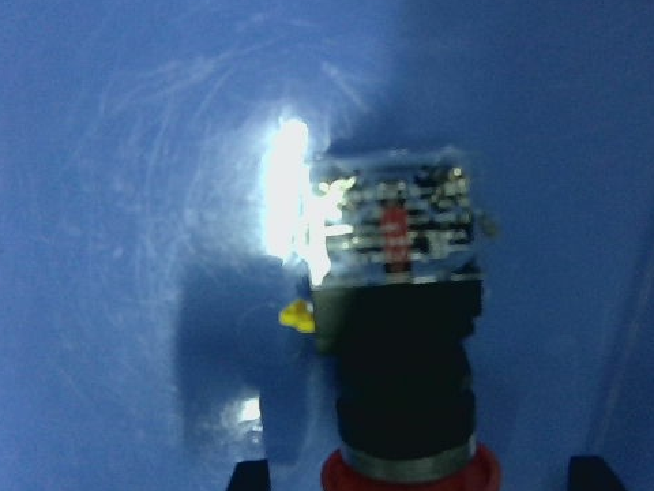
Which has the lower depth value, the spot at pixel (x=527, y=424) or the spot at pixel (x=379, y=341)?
the spot at pixel (x=379, y=341)

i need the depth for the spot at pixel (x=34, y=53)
about 5.9 in

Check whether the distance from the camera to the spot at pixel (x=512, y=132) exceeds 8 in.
no

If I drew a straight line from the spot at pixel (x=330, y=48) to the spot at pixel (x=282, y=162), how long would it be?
about 1.1 in

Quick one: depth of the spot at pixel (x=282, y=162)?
about 6.0 in

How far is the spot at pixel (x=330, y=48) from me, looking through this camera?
about 5.7 in

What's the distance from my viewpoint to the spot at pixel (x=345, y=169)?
about 5.7 in

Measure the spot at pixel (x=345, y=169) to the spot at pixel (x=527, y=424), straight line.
about 3.3 in

